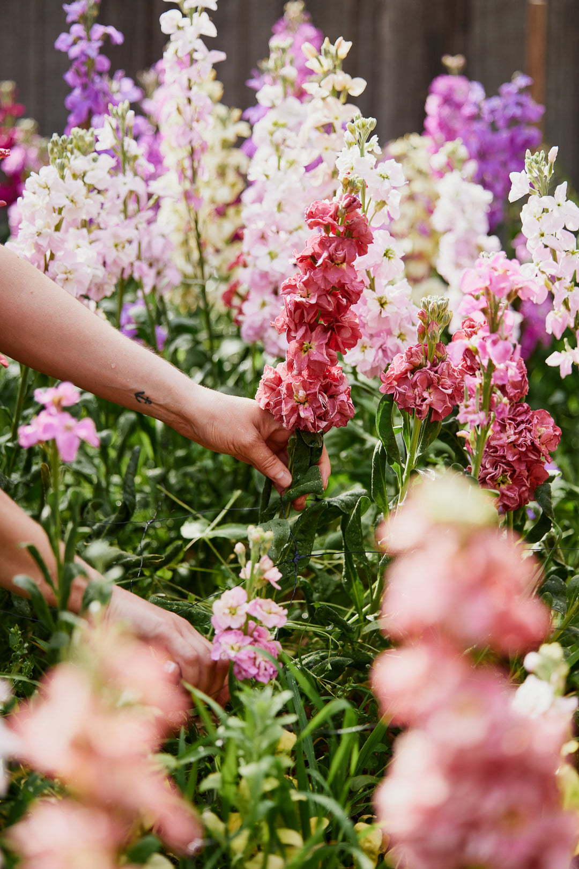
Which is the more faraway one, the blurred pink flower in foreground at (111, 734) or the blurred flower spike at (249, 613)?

I'd go with the blurred flower spike.

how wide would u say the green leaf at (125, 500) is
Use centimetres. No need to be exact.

That'd be about 2 centimeters.

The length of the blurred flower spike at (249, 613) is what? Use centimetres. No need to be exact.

14 centimeters or so.

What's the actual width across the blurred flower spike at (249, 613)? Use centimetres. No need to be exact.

roughly 7 centimeters

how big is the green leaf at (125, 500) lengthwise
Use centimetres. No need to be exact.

12 centimeters, roughly.

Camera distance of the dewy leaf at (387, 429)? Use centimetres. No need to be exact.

Roughly 128 centimeters.

